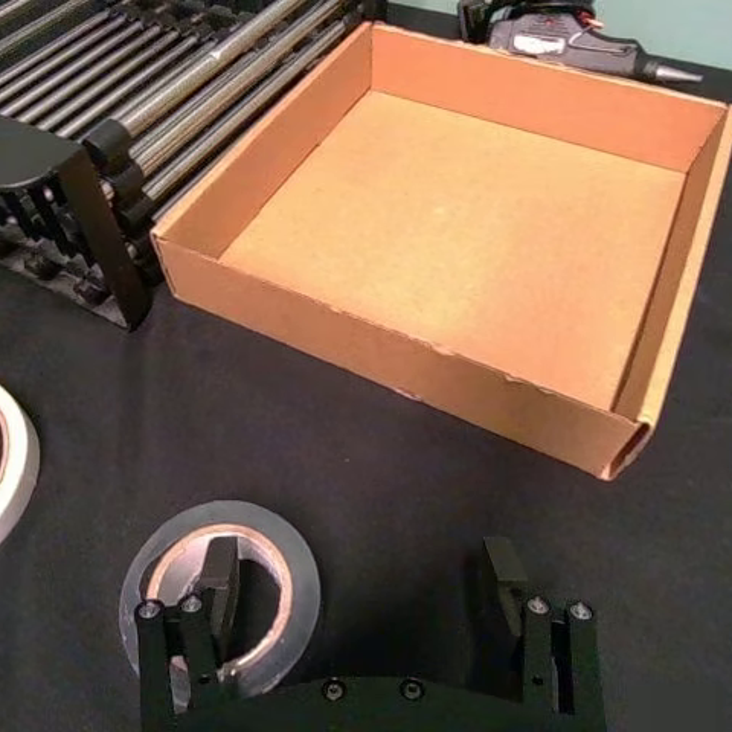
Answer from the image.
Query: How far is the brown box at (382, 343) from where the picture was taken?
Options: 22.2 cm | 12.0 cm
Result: 22.2 cm
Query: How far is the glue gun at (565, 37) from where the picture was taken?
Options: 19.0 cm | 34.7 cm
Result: 34.7 cm
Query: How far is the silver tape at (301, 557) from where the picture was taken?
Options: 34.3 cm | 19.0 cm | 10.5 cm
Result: 19.0 cm
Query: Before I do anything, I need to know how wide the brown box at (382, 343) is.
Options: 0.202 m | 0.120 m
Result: 0.202 m
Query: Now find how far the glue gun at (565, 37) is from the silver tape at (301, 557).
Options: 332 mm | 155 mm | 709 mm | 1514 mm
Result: 332 mm
